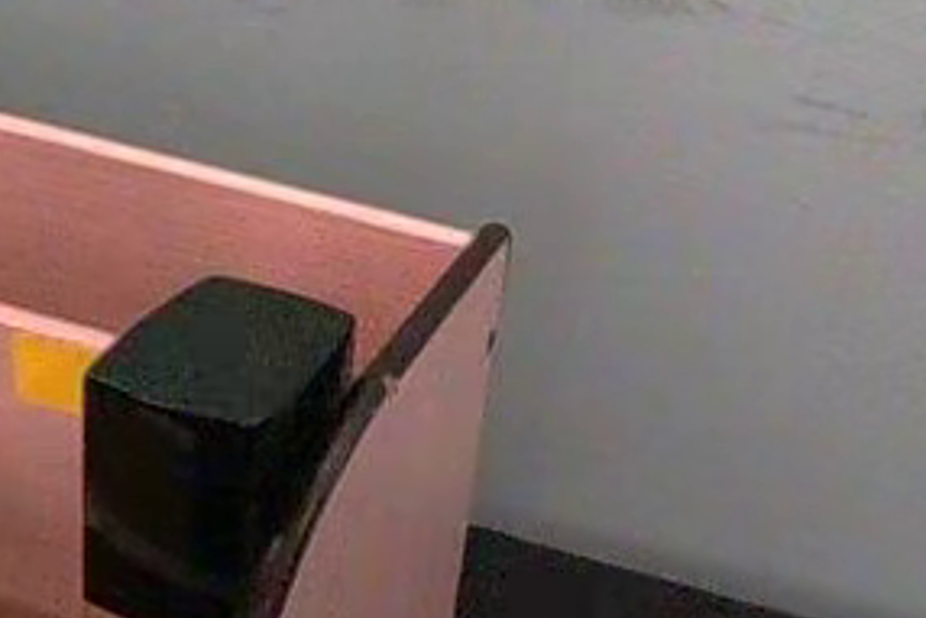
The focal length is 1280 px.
<question>How wide is the block, so I know how far to open the claw?</question>
<answer>33mm</answer>
<question>How long do you think the block is?</question>
<answer>53mm</answer>
<question>Please report the distance between the lens and the block.</question>
<answer>170mm</answer>
